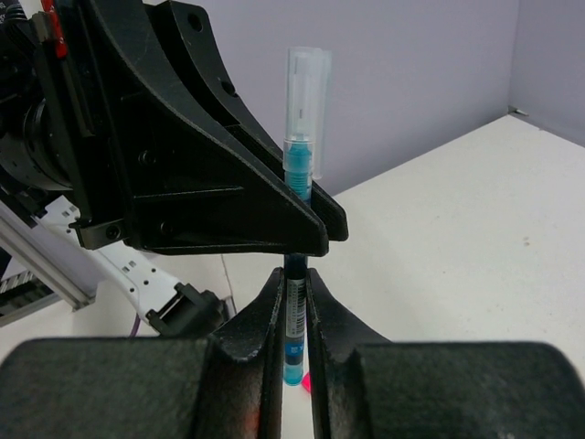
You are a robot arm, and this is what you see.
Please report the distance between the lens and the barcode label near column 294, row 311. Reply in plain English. The depth of the barcode label near column 294, row 311 is 13.8 centimetres.
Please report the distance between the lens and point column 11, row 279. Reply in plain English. The depth of point column 11, row 279 is 95.8 centimetres.
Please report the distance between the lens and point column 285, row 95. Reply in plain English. The depth of point column 285, row 95 is 66.5 centimetres.
